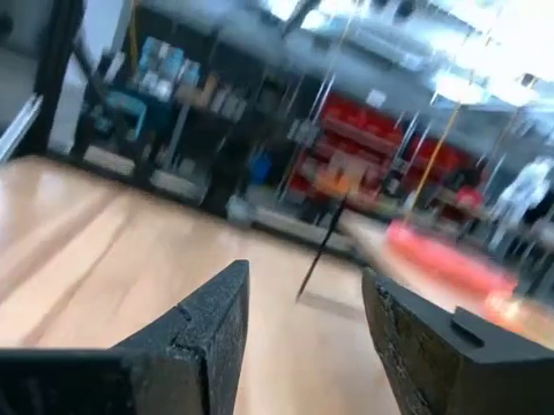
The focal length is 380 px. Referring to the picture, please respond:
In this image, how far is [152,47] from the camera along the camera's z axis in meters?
2.459

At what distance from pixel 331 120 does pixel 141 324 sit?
12.734 feet

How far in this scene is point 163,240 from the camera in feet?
1.828

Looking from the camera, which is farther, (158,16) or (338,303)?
(158,16)

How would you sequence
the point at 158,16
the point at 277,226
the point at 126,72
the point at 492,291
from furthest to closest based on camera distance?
the point at 158,16, the point at 126,72, the point at 277,226, the point at 492,291

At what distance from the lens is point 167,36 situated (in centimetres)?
381.5

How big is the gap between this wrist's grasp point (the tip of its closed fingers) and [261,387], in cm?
28.4

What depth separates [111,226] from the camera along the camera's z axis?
529 mm

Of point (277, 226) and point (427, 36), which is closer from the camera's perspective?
point (277, 226)

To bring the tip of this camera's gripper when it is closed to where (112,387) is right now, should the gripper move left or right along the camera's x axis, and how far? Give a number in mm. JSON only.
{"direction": "left", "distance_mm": 23}

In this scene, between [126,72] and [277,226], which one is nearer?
[277,226]

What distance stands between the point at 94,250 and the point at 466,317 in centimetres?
46.5

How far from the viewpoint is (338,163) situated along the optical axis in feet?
10.637

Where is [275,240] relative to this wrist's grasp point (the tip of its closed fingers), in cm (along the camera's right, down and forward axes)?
(-1.1, 4.9, 65.1)

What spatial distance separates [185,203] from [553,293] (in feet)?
19.021

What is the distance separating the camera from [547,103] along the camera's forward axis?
417.9 centimetres

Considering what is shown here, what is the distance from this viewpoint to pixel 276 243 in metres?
0.739

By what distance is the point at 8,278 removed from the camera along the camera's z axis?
34.6 cm

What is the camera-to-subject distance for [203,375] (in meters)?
0.060

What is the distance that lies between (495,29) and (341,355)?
453.3 cm

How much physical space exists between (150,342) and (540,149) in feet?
17.379

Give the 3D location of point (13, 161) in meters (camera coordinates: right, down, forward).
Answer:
(-0.444, -0.077, 0.603)

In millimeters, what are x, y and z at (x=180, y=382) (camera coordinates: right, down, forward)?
(-13, 24, 50)

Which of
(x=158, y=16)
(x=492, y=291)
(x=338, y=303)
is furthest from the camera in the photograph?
(x=158, y=16)

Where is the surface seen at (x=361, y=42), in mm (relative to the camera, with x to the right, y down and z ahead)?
(930, -1823, 4090)

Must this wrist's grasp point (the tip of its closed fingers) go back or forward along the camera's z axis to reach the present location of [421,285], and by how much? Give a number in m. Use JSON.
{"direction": "forward", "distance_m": 0.241}

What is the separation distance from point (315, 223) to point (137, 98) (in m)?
1.607
